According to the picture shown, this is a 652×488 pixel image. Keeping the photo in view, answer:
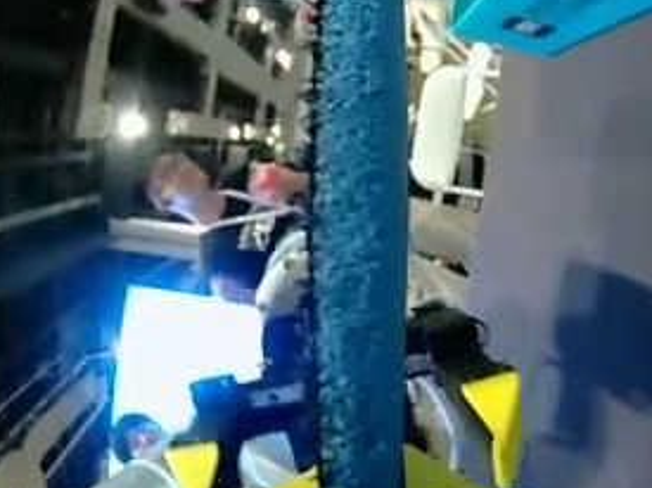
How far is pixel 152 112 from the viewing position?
6.67 metres

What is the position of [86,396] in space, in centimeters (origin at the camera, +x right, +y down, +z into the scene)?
(-334.8, 203.8, 609.2)

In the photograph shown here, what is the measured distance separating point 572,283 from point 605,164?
131 millimetres

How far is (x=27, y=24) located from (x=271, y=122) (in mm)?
3954

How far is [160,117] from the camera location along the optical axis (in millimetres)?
6812

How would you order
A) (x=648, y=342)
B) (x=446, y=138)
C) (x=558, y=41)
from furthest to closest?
(x=446, y=138), (x=558, y=41), (x=648, y=342)

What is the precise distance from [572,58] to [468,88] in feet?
3.92

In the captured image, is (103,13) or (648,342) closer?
(648,342)

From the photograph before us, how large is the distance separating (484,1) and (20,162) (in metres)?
5.62

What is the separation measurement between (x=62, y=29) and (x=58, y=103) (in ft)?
2.85

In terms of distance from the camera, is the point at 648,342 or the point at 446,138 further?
the point at 446,138

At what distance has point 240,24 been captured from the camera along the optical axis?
24.419ft

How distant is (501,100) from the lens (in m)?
0.79

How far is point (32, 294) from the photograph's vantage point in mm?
5152

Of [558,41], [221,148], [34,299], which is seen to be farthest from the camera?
[221,148]

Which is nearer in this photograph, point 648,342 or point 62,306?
point 648,342

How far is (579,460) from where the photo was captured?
1.303 ft

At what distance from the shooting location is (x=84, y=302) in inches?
234.84

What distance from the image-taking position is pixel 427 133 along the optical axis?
1595 mm

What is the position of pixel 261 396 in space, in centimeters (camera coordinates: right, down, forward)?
(-3.0, 6.9, 22.0)

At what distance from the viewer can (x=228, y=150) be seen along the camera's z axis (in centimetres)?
723.5

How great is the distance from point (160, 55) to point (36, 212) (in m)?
2.92

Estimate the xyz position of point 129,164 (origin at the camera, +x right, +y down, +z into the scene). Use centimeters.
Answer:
(-273.1, -110.1, 647.1)
